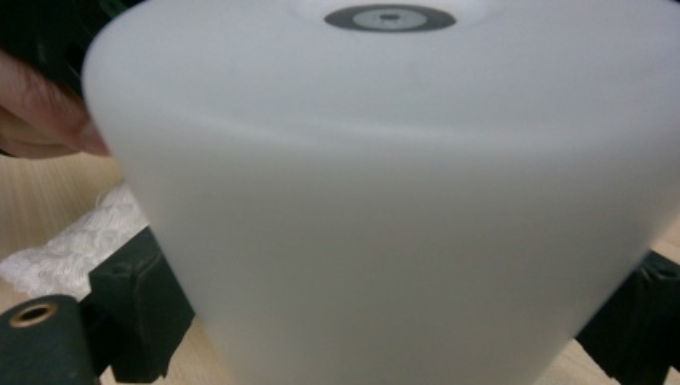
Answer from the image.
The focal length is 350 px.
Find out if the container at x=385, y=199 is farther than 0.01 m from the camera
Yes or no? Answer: yes
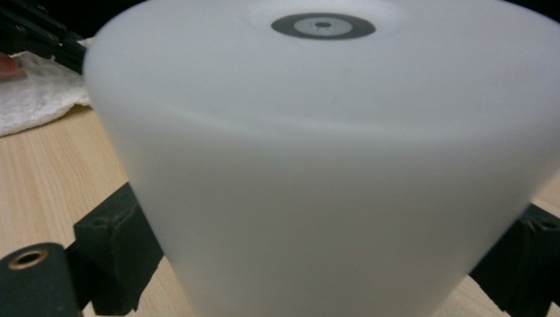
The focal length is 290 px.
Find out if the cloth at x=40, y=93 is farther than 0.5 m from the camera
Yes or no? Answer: no
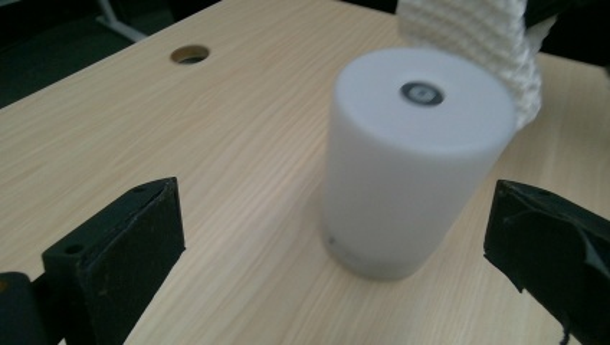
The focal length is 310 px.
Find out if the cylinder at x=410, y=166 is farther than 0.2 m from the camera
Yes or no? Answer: no
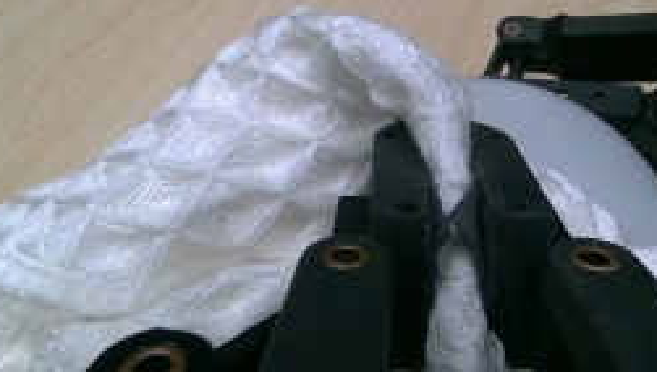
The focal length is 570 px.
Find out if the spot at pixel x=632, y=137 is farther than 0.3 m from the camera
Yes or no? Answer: no
